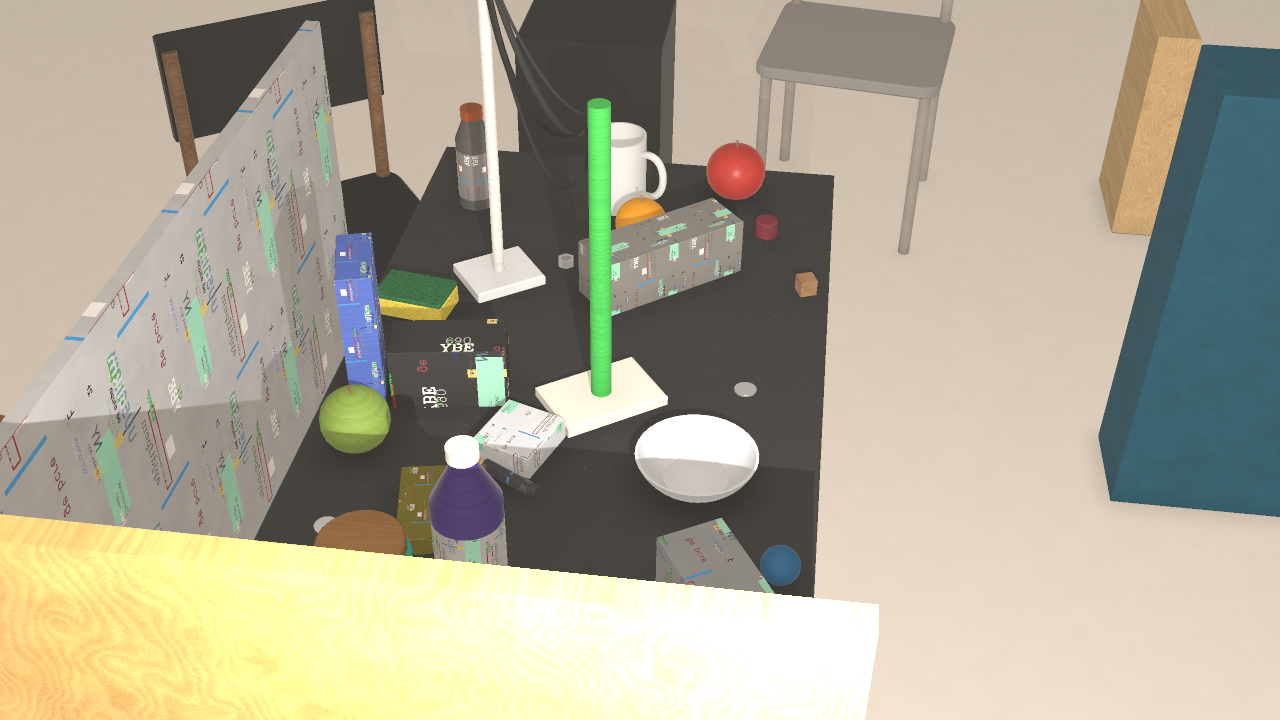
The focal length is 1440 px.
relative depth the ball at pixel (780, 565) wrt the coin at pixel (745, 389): -0.27 meters.
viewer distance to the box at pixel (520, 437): 1.54 meters.
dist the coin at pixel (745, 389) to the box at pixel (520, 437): 0.28 meters.
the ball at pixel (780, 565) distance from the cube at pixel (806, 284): 0.51 meters.
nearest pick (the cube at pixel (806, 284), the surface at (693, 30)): The cube at pixel (806, 284).
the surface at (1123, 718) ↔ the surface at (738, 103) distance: 2.33 meters.
